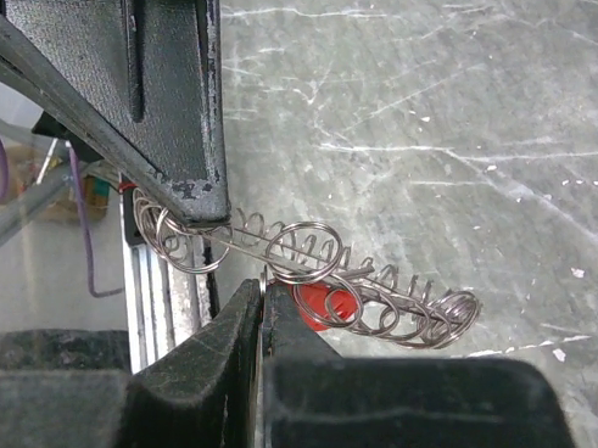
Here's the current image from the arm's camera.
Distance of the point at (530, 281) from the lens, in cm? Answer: In camera coordinates, the point at (530, 281) has a depth of 35.2 centimetres.
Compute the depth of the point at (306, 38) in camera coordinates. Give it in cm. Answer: In camera coordinates, the point at (306, 38) has a depth of 46.0 centimetres.
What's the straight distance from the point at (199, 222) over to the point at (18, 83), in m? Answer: The real-world distance between the point at (199, 222) and the point at (18, 83) is approximately 0.069 metres.
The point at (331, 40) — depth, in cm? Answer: The range from the camera to the point at (331, 40) is 45.1 centimetres.
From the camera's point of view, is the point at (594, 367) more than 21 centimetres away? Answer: Yep.
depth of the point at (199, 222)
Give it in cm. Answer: In this image, the depth of the point at (199, 222) is roughly 13.3 centimetres.
